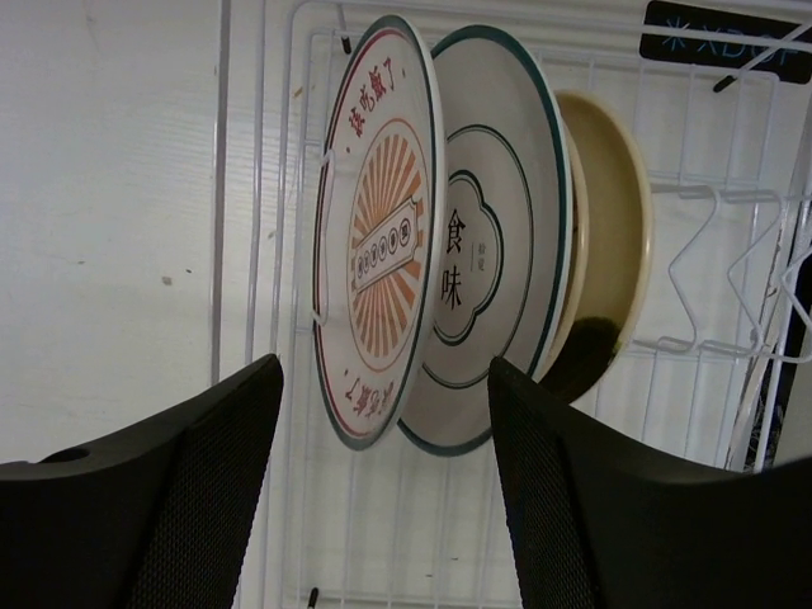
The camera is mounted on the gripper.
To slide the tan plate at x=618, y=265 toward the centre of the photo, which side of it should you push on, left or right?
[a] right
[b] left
a
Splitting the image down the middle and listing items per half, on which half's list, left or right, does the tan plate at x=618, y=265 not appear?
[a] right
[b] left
b
